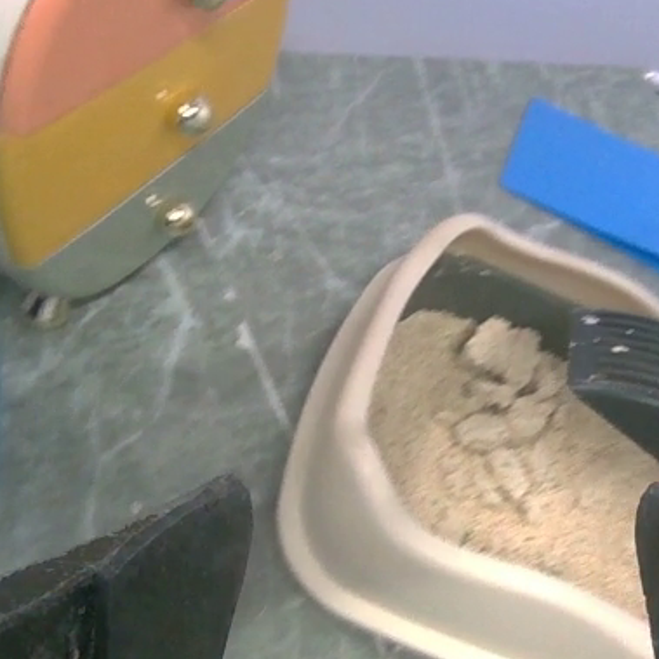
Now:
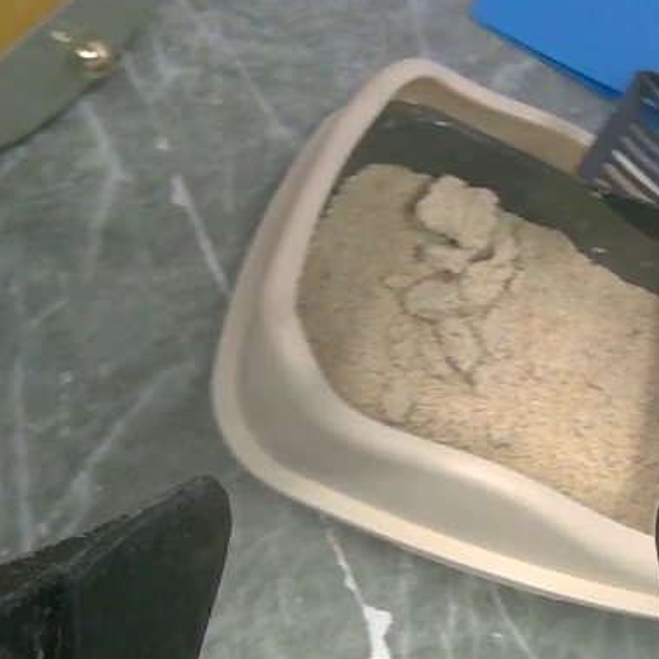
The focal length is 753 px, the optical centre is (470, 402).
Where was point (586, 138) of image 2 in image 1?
[618, 283]
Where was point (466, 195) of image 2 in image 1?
[510, 335]
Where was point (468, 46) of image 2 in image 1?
[498, 210]
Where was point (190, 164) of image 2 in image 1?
[254, 311]
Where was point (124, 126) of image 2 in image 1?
[195, 279]
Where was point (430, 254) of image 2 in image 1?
[478, 390]
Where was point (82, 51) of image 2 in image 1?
[172, 211]
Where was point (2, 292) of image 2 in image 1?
[80, 427]
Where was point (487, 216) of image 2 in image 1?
[531, 354]
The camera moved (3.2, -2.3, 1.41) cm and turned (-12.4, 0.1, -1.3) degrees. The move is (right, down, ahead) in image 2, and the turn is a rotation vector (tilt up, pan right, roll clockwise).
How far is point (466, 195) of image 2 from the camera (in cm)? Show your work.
Match in image 1: (510, 335)
Lens distortion: small
With the camera's turn undone = (510, 335) rotated by (12.4, -0.1, 1.3) degrees = (514, 166)
Shift in x = 514 − 466 = 48 px
Pixels from centre = 514 − 470 = 44 px
Depth = (focal length × move right − pixels from centre × move ahead) ÷ shift = (753 × 3.2 − 44 × 1.41) ÷ 48 = (2409.6 − 62.04) ÷ 48 = 2347.56 ÷ 48 = 48.9 cm
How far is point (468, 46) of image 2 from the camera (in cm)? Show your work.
Match in image 1: (498, 210)
Lens distortion: small
With the camera's turn undone = (498, 210) rotated by (12.4, -0.1, 1.3) degrees = (506, 24)
Shift in x = 506 − 468 = 38 px
Pixels from centre = 506 − 470 = 36 px
Depth = (focal length × move right − pixels from centre × move ahead) ÷ shift = (753 × 3.2 − 36 × 1.41) ÷ 38 = (2409.6 − 50.76) ÷ 38 = 2358.84 ÷ 38 = 62.1 cm
